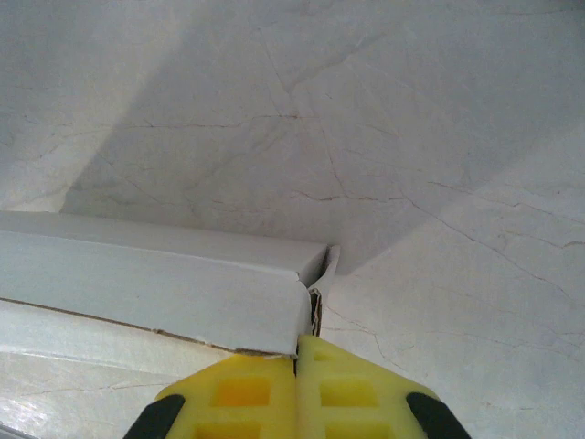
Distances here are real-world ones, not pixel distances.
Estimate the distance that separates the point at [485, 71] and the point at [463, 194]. 6.9 centimeters
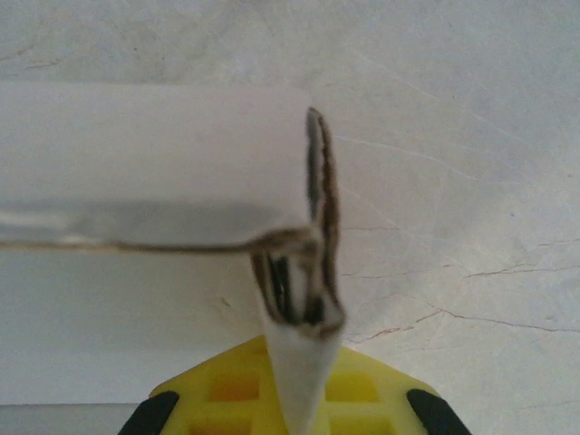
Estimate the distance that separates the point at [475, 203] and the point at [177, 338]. 11.7 centimeters
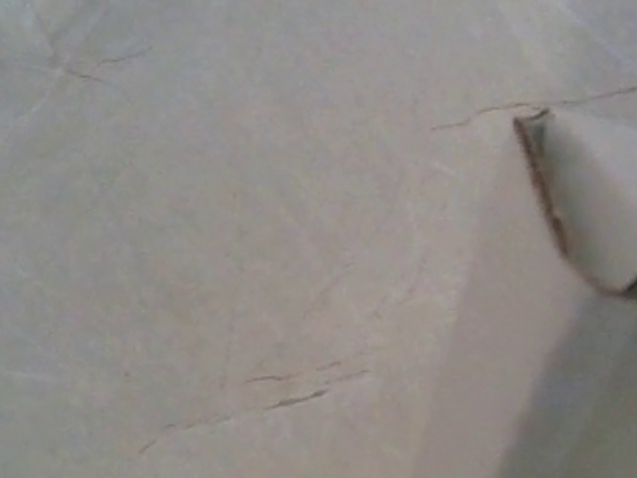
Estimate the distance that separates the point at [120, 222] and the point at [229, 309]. 2.4 centimeters
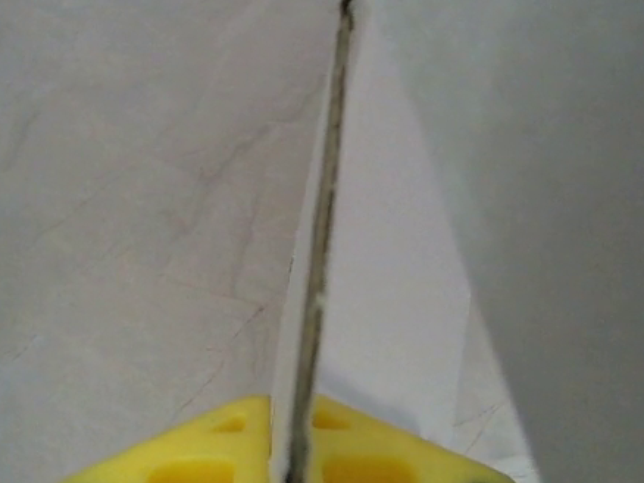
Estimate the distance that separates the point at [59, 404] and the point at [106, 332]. 4.1 centimeters
